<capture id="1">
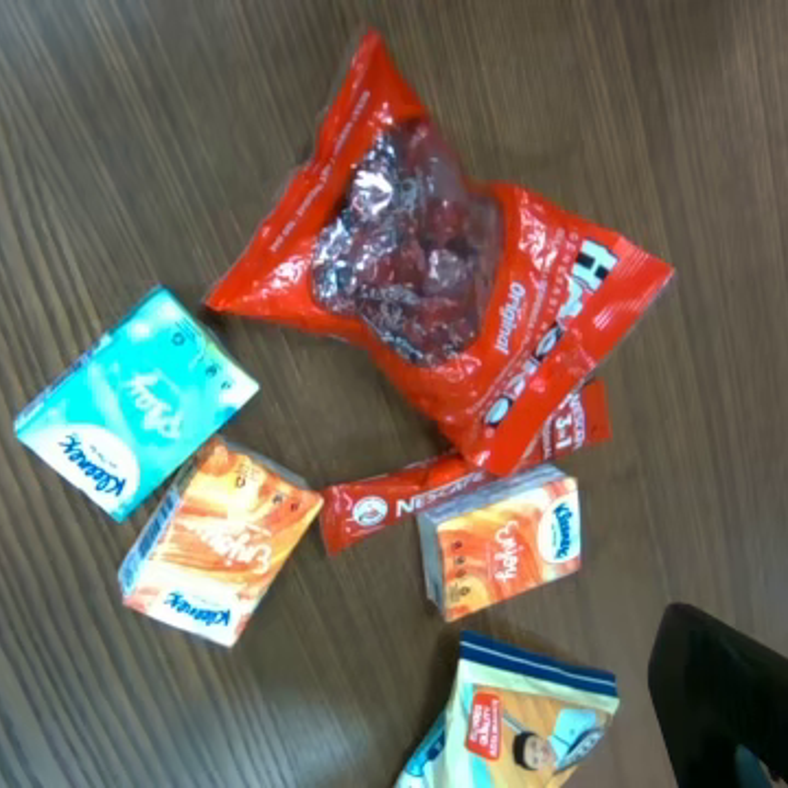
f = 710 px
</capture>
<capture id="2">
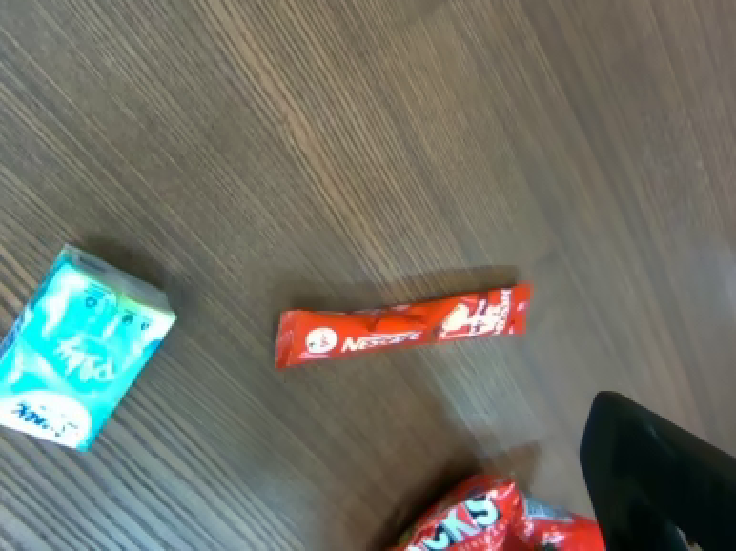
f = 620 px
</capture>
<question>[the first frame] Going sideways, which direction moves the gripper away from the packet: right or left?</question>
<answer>Right.</answer>
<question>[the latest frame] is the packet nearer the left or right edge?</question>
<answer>Left.</answer>
